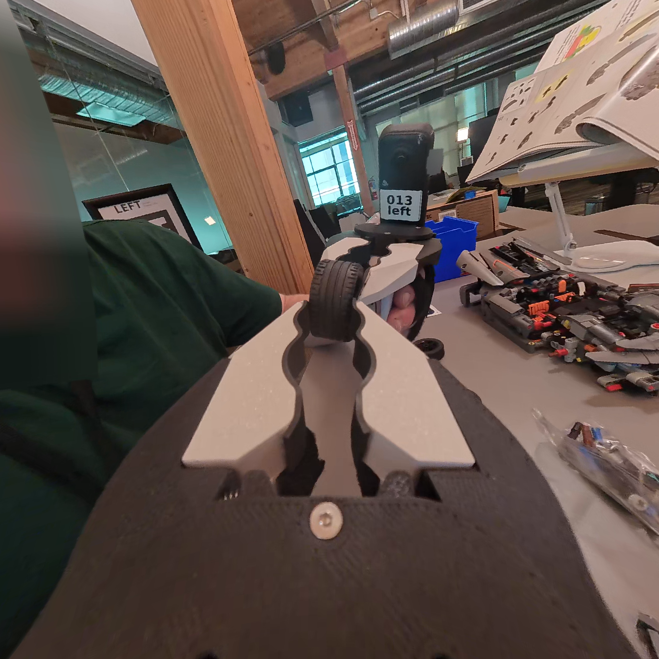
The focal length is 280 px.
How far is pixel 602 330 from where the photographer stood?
250 millimetres

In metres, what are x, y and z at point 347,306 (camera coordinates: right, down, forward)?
(0.009, -0.011, 0.135)

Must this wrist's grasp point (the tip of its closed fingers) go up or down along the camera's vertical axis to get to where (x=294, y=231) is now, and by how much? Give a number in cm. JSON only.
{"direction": "up", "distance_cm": 29.0}

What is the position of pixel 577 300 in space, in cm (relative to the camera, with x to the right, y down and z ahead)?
(29.0, -3.4, 32.4)

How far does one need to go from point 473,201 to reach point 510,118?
0.452 meters

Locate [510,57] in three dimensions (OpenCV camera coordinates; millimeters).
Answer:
(3221, -4833, 4918)

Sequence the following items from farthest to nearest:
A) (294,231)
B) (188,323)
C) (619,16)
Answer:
(294,231)
(619,16)
(188,323)

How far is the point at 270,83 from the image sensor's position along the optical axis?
455.4 centimetres

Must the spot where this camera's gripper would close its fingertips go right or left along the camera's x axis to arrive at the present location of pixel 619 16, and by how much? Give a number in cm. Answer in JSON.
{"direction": "right", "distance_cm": 44.7}

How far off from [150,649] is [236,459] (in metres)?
0.029

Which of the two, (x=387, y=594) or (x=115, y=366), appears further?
(x=115, y=366)

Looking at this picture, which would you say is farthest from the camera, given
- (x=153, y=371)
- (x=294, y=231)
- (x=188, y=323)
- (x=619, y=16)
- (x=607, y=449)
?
(x=294, y=231)

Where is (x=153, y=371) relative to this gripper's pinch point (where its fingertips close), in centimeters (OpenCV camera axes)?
(-19.5, 6.2, 15.3)

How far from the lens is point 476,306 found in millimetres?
454

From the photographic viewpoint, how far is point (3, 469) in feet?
0.657

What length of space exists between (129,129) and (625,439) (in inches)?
193.48

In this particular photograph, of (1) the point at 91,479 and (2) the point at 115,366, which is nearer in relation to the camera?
(1) the point at 91,479

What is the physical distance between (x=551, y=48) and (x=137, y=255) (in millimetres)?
815

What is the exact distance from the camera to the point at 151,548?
0.046 meters

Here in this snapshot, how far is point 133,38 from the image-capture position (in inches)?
84.99

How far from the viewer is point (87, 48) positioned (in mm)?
1909

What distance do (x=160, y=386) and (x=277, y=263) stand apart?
59.2cm

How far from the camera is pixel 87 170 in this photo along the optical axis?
229.3cm

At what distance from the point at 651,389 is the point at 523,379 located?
86 millimetres

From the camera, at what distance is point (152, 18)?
62.9cm

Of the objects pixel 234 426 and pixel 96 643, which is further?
pixel 234 426

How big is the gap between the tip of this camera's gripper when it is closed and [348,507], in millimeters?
112
